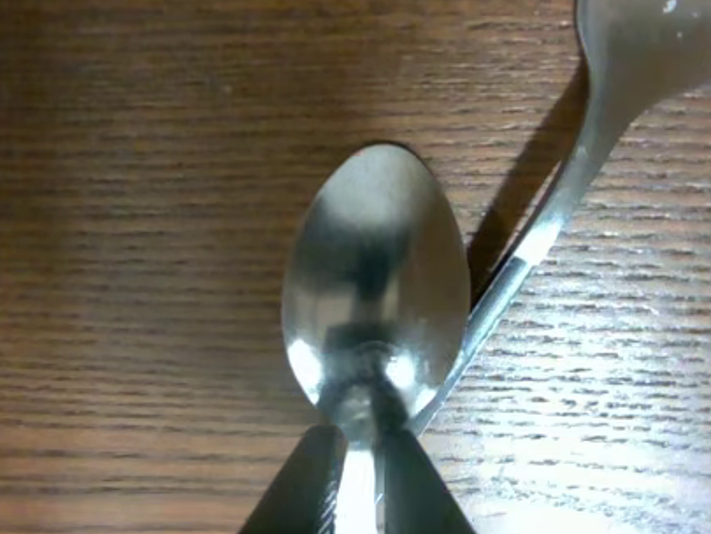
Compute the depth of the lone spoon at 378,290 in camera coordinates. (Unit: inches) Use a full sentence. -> Seen from the camera, the lone spoon at 378,290 lies at a depth of 3 in.
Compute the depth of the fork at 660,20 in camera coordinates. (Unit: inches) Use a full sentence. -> Seen from the camera, the fork at 660,20 lies at a depth of 3 in.
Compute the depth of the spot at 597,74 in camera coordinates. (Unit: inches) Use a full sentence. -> Seen from the camera, the spot at 597,74 lies at a depth of 3 in.
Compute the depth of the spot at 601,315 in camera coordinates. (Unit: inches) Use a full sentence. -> Seen from the camera, the spot at 601,315 lies at a depth of 4 in.
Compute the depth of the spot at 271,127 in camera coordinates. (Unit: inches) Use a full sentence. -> Seen from the camera, the spot at 271,127 lies at a depth of 3 in.
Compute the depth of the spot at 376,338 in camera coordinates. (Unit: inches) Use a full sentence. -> Seen from the camera, the spot at 376,338 lies at a depth of 4 in.
